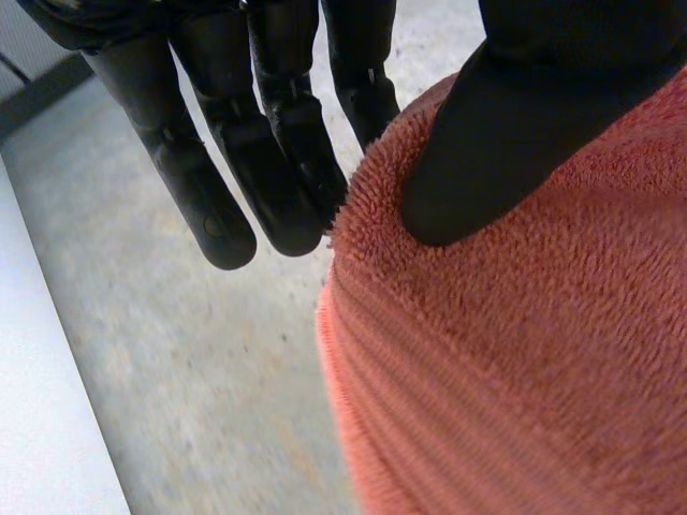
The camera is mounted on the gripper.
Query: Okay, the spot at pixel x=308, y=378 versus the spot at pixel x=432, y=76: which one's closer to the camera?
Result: the spot at pixel x=308, y=378
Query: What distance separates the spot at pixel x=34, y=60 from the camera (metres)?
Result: approximately 1.110 meters
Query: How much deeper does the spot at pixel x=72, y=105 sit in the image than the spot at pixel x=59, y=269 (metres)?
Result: approximately 0.299 meters
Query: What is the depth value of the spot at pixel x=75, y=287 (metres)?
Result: approximately 0.789 meters
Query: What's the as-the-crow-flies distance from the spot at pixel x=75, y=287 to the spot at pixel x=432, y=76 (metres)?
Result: approximately 0.787 meters
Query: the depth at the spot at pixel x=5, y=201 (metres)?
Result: approximately 0.937 meters
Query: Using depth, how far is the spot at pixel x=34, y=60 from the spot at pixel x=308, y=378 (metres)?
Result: approximately 1.167 meters
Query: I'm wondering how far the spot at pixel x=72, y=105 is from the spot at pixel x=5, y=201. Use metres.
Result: approximately 0.340 meters
